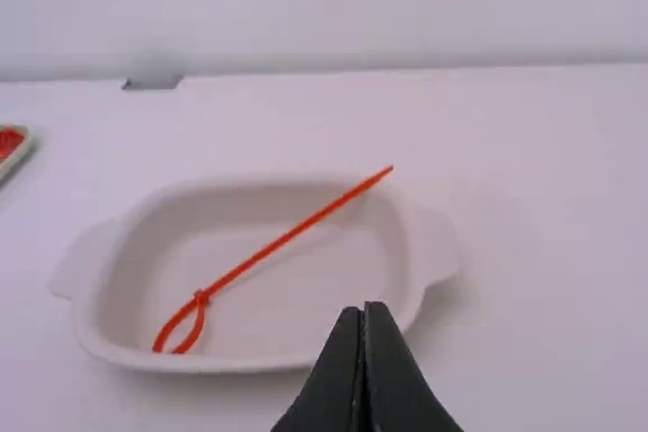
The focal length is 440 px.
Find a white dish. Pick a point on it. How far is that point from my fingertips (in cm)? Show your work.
Where the fingertips would meet: pixel (365, 328), depth ≈ 9.5 cm
White dish: pixel (133, 267), depth ≈ 28.2 cm
Ahead = object depth − fingertip depth = 28.2 − 9.5 = 18.7 cm
Right of the fingertips ≈ -14.7 cm
Down from the fingertips ≈ 3.0 cm
Total distance = √(ahead² + right² + down²) = √(18.7² + (-14.7)² + 3.0²) = 24.0 cm
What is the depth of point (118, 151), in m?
0.423
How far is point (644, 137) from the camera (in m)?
0.426
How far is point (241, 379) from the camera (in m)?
0.248
